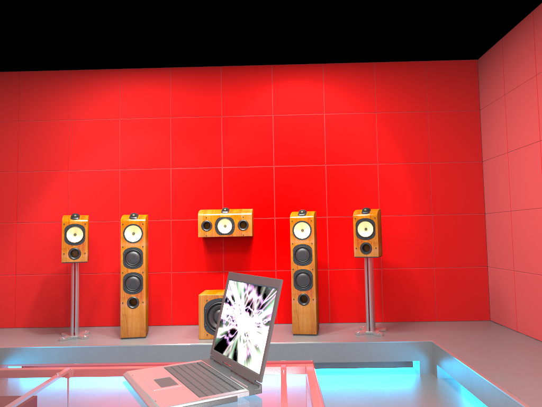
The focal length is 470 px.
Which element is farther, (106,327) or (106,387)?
(106,327)

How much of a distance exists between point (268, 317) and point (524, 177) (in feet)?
10.7

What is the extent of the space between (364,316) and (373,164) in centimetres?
144

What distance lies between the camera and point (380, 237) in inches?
159

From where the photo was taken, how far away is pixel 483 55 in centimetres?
443

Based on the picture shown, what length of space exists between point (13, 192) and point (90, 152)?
2.74 feet

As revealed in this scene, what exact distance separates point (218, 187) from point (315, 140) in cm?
104

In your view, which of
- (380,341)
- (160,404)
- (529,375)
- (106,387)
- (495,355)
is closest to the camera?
(160,404)

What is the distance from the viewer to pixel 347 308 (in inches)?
174

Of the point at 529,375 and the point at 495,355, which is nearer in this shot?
the point at 529,375

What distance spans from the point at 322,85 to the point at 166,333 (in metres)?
2.73

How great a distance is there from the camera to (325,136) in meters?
4.54

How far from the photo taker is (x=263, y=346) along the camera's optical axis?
1.21m

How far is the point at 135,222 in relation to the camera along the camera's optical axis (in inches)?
156

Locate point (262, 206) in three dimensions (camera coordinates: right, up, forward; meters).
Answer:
(-0.08, -0.03, 4.51)

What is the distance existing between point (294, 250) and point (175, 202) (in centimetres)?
132

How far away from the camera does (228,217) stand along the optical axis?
4.28 m

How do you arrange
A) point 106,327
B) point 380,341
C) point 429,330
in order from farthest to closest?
point 106,327, point 429,330, point 380,341

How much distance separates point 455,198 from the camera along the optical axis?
4.48 m

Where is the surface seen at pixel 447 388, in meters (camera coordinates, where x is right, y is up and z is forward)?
(1.23, -1.29, 3.28)

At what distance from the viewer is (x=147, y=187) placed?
4543 millimetres

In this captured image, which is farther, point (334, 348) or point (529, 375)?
point (334, 348)

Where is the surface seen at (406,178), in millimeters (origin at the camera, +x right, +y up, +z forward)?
(1296, 236, 4499)
